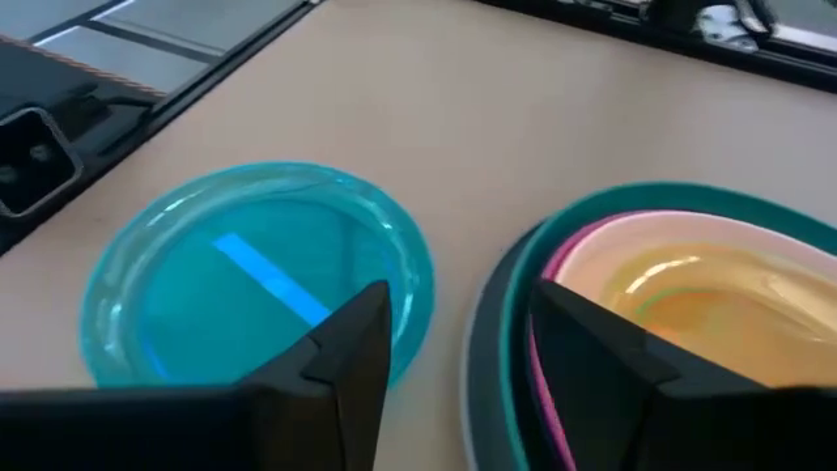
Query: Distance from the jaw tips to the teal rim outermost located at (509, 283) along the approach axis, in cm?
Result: 7 centimetres.
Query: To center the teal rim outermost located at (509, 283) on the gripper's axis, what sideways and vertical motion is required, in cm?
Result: Shift 3 centimetres right and 3 centimetres down.
